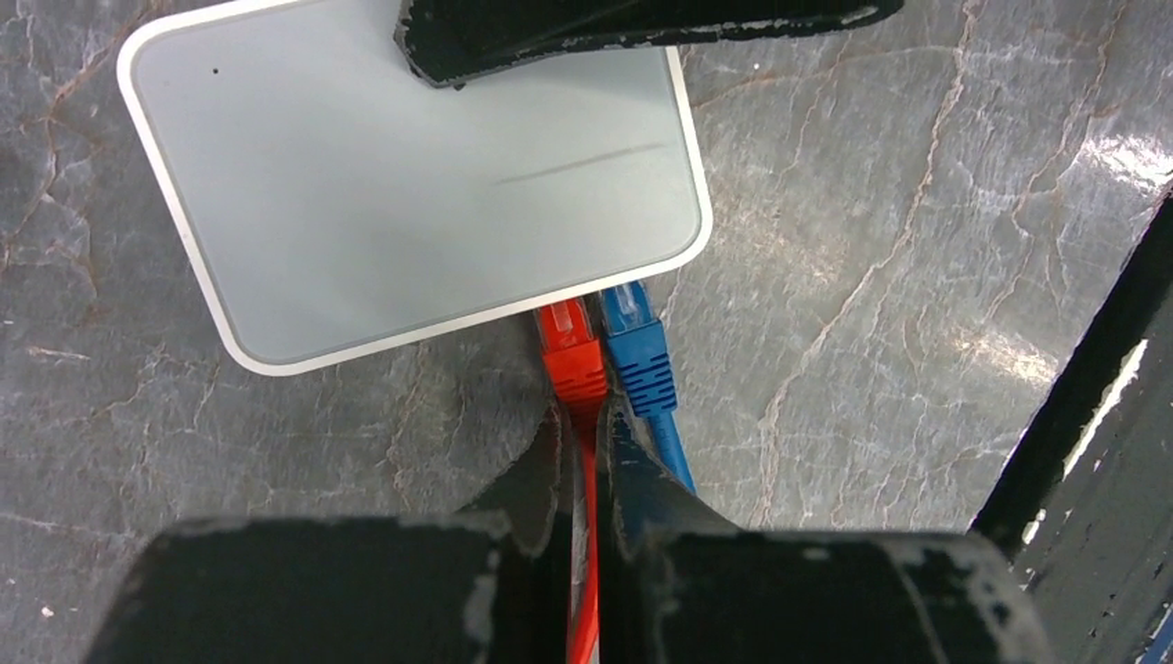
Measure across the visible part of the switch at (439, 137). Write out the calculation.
Physical span ≈ 10.3 cm
Opposite edges: (171, 212), (681, 70)
Span in pixels = √((681 - 171)² + (212 - 70)²) = 529 px
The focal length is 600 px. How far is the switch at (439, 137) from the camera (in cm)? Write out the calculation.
Depth = focal length × physical span / span in pixels = 600 × 10.3 / 529 = 11.7 cm
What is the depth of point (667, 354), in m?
0.14
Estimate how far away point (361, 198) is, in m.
0.12
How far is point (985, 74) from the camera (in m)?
0.15
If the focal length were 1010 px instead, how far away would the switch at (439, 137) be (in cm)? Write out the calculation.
Depth = focal length × physical span / span in pixels = 1010 × 10.3 / 529 = 19.7 cm
